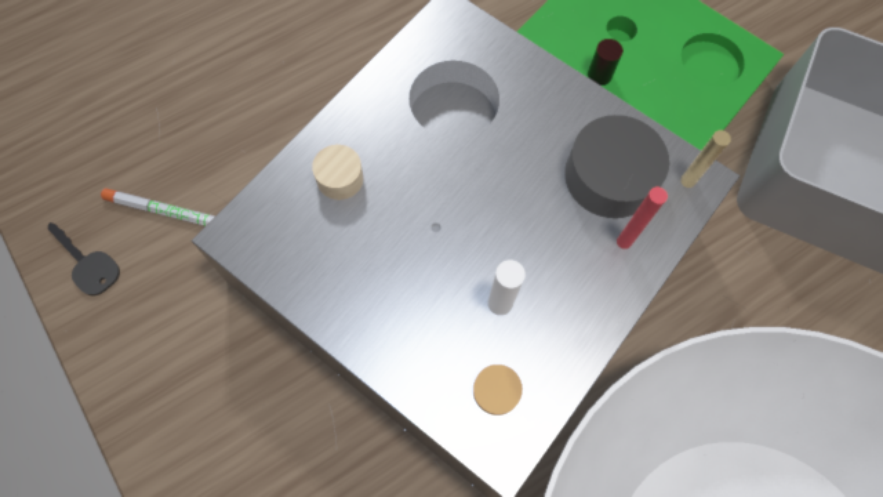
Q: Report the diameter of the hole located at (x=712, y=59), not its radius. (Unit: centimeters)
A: 4.1 centimeters
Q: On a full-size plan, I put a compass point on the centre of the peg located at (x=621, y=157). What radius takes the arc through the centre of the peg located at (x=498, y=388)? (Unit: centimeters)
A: 12.9 centimeters
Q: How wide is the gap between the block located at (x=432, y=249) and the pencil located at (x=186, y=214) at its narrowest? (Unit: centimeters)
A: 1.7 centimeters
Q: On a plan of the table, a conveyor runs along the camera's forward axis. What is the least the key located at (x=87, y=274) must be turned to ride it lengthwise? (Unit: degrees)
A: 49°
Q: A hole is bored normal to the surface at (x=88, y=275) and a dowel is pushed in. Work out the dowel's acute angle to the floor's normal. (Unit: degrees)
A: 0°
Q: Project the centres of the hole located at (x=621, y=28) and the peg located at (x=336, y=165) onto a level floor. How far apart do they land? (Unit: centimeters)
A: 21.6 centimeters
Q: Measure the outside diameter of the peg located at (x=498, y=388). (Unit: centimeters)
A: 2.3 centimeters
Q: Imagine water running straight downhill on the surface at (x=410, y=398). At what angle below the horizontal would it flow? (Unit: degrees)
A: 0°
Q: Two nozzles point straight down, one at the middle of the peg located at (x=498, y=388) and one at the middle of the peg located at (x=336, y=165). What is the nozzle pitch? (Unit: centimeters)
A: 13.6 centimeters
